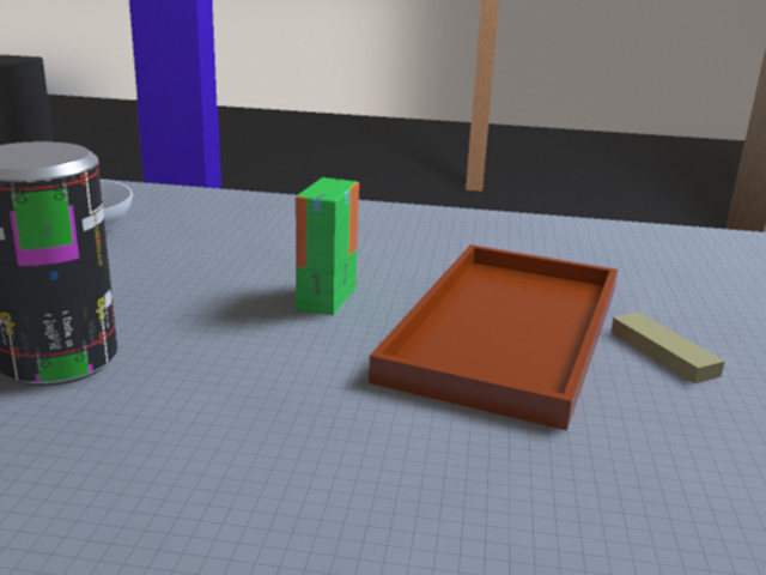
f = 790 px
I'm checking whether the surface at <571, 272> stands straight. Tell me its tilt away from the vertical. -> 0 degrees
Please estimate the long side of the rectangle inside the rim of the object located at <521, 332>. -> 19.3 cm
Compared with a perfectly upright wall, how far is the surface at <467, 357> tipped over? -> 90 degrees
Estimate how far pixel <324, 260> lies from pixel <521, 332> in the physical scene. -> 13.5 cm
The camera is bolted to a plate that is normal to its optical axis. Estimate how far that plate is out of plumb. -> 23 degrees
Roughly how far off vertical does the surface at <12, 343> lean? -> 0 degrees
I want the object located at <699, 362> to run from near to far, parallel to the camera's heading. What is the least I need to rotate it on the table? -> 27 degrees
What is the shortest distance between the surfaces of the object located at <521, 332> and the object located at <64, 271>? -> 14.8 cm
